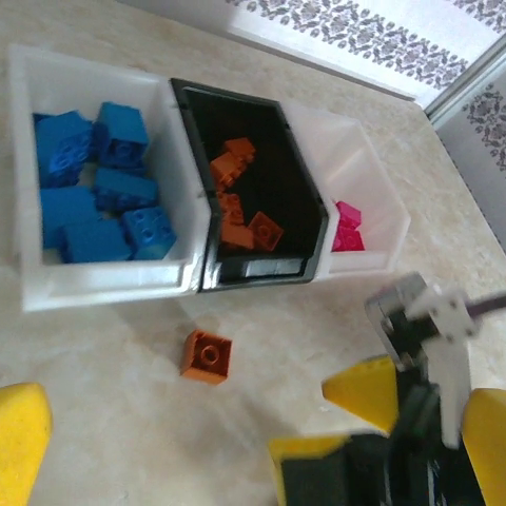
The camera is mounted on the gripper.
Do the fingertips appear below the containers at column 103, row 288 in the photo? yes
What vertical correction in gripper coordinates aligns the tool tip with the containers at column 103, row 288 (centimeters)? 7.0 down
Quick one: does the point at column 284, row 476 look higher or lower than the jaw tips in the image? lower
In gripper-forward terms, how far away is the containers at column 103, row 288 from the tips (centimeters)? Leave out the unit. 17.2
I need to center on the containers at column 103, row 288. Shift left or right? left
